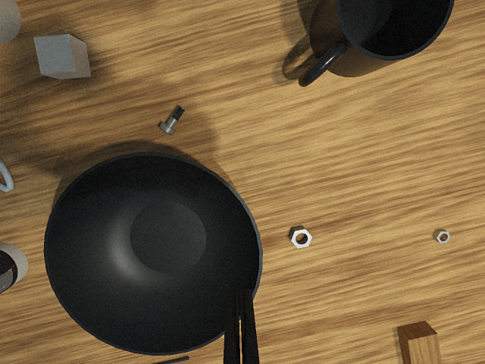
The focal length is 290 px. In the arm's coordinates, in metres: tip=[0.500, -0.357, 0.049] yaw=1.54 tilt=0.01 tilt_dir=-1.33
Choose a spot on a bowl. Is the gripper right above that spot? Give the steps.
Bowl: at (151, 252)
Going straight down, the gripper lands at: (238, 221)
Offset right in the picture ≈ -0.094 m
Offset up in the picture ≈ -0.041 m
Picture right, in the arm's axes = (cos(yaw), sin(yaw)) = (cos(1.54), sin(1.54)) = (0.031, 1.000)
Picture up, in the arm's axes = (-sin(yaw), cos(yaw)) = (-1.000, 0.031)
Move = offset right · picture right + offset up · picture up = -0.094 · (0.031, 1.000) + (-0.041) · (-1.000, 0.031) = (0.038, -0.095) m
Goal = tip + move = (0.500, -0.357) + (0.038, -0.095) = (0.538, -0.452) m
Distance to move = √(0.038² + (-0.095)²) = 0.102 m
Lined up (within 0.02 m)? 0.102 ≥ 0.02, so no
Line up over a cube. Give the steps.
Cube: at (62, 57)
Going straight down, the gripper lands at: (238, 221)
Offset right in the picture ≈ -0.145 m
Offset up in the picture ≈ 0.149 m
Picture right, in the arm's axes = (cos(yaw), sin(yaw)) = (cos(1.54), sin(1.54)) = (0.031, 1.000)
Picture up, in the arm's axes = (-sin(yaw), cos(yaw)) = (-1.000, 0.031)
Move = offset right · picture right + offset up · picture up = -0.145 · (0.031, 1.000) + 0.149 · (-1.000, 0.031) = (-0.153, -0.140) m
Goal = tip + move = (0.500, -0.357) + (-0.153, -0.140) = (0.347, -0.497) m
Distance to move = √((-0.153)² + (-0.140)²) = 0.207 m
Lined up before moving (within 0.02 m)? 0.207 ≥ 0.02, so no
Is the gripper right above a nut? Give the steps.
Nut: at (303, 242)
Going straight down, the gripper lands at: (238, 221)
Offset right in the picture ≈ 0.067 m
Offset up in the picture ≈ -0.034 m
Picture right, in the arm's axes = (cos(yaw), sin(yaw)) = (cos(1.54), sin(1.54)) = (0.031, 1.000)
Picture up, in the arm's axes = (-sin(yaw), cos(yaw)) = (-1.000, 0.031)
Move = offset right · picture right + offset up · picture up = 0.067 · (0.031, 1.000) + (-0.034) · (-1.000, 0.031) = (0.036, 0.066) m
Goal = tip + move = (0.500, -0.357) + (0.036, 0.066) = (0.536, -0.291) m
Distance to move = √(0.036² + 0.066²) = 0.075 m
Lined up (within 0.02 m)? 0.075 ≥ 0.02, so no
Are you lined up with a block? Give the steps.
Block: at (419, 343)
Going straight down, the gripper lands at: (238, 221)
Offset right in the picture ≈ 0.190 m
Offset up in the picture ≈ -0.146 m
Picture right, in the arm's axes = (cos(yaw), sin(yaw)) = (cos(1.54), sin(1.54)) = (0.031, 1.000)
Picture up, in the arm's axes = (-sin(yaw), cos(yaw)) = (-1.000, 0.031)
Move = offset right · picture right + offset up · picture up = 0.190 · (0.031, 1.000) + (-0.146) · (-1.000, 0.031) = (0.152, 0.185) m
Goal = tip + move = (0.500, -0.357) + (0.152, 0.185) = (0.652, -0.172) m
Distance to move = √(0.152² + 0.185²) = 0.239 m
Lined up (within 0.02 m)? 0.239 ≥ 0.02, so no
